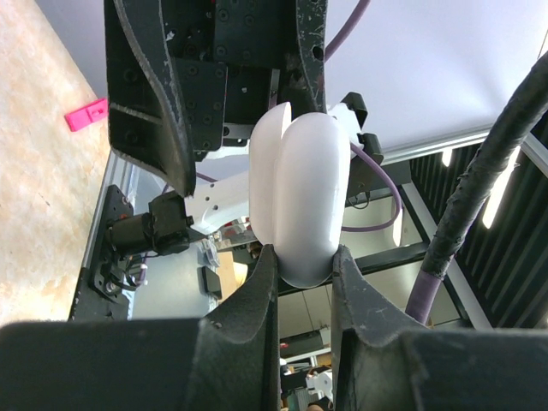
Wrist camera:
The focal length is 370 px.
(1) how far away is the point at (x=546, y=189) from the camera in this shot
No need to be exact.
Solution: 2526 mm
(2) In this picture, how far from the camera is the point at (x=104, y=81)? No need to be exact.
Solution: 722 mm
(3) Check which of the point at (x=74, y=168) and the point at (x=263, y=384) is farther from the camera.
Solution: the point at (x=74, y=168)
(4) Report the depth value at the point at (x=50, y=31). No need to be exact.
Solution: 600 mm
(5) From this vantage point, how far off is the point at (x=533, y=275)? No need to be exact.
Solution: 2828 mm
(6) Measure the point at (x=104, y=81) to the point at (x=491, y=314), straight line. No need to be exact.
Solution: 4166 mm
